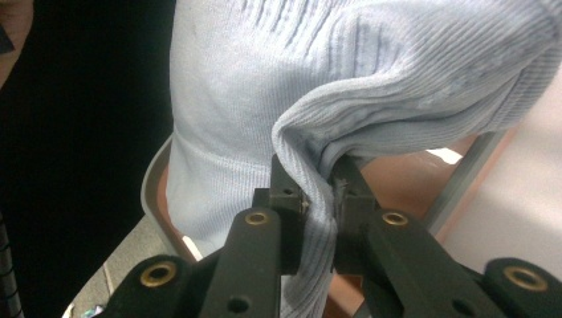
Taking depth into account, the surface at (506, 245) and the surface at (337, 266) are 0.14 metres apart.
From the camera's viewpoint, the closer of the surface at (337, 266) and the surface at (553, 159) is the surface at (337, 266).
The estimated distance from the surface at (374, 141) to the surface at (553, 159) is 0.15 metres.
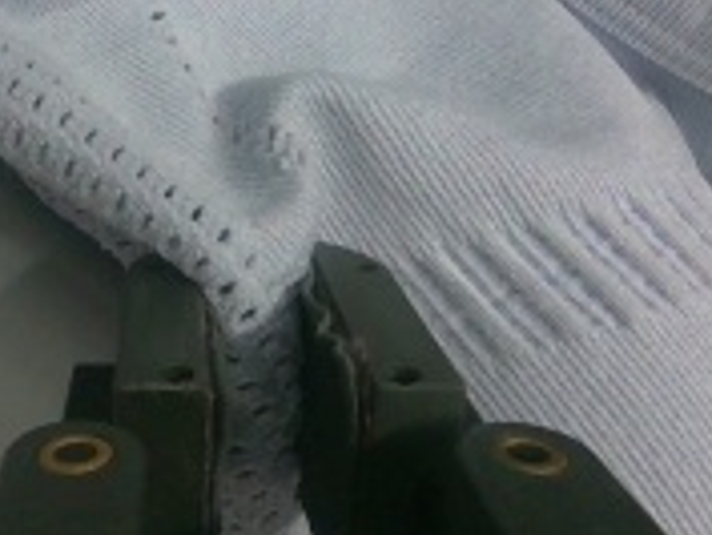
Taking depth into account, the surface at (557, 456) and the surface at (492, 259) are 0.06 metres apart.
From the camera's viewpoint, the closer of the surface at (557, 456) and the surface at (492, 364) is the surface at (557, 456).
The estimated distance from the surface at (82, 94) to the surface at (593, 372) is 0.07 metres.
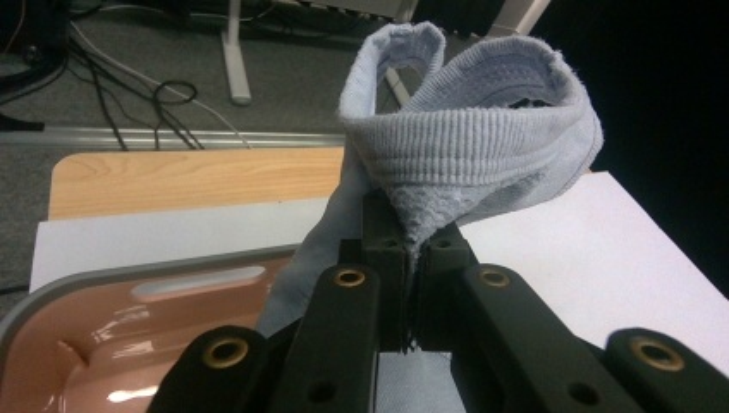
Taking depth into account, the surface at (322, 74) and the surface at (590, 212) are 1.37 metres apart.
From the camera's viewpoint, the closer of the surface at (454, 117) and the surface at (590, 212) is the surface at (454, 117).
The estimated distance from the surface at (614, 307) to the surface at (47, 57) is 1.63 metres.
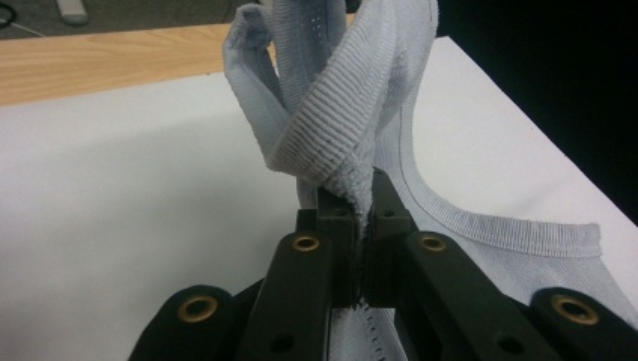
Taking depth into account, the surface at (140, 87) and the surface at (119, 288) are 0.17 metres apart.
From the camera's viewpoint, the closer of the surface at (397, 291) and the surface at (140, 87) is the surface at (397, 291).
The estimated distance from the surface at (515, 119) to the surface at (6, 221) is 0.54 metres.
